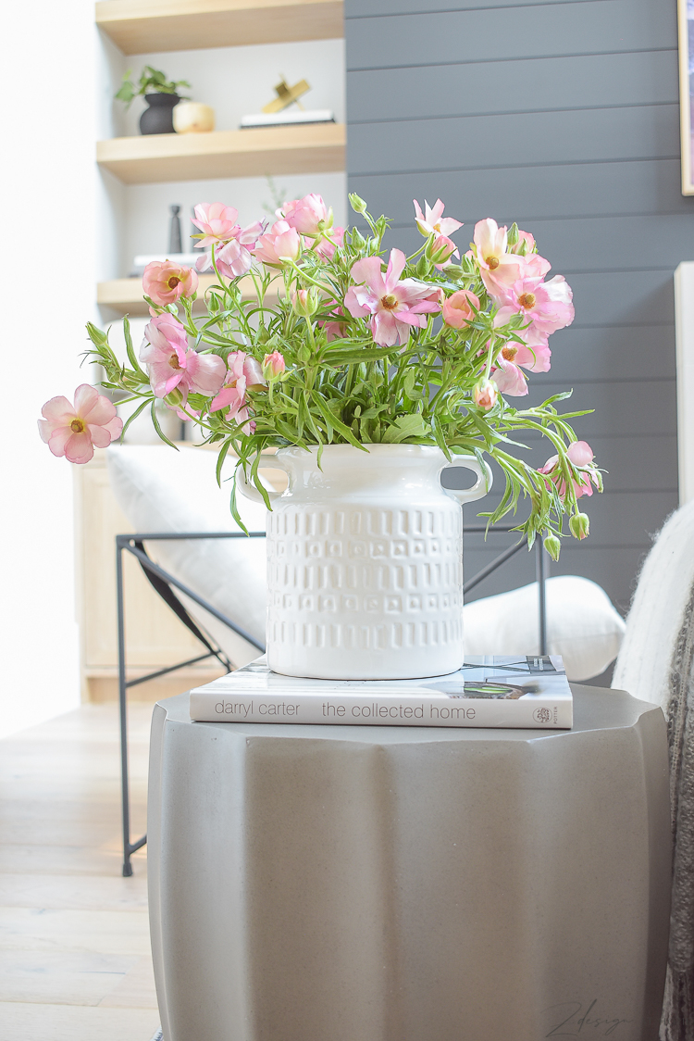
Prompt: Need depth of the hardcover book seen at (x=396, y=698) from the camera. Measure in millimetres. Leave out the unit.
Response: 980

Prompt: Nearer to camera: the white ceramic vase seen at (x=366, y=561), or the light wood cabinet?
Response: white ceramic vase

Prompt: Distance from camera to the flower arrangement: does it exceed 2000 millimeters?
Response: Nope

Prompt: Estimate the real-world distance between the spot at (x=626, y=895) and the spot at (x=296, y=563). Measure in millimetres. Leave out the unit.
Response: 350

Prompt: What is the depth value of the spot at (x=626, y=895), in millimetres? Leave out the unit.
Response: 960

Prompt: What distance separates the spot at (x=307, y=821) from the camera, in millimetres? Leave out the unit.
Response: 950

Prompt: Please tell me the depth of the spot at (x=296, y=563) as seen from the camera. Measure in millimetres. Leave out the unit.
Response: 1053

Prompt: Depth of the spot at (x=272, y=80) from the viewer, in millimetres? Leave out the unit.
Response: 3371

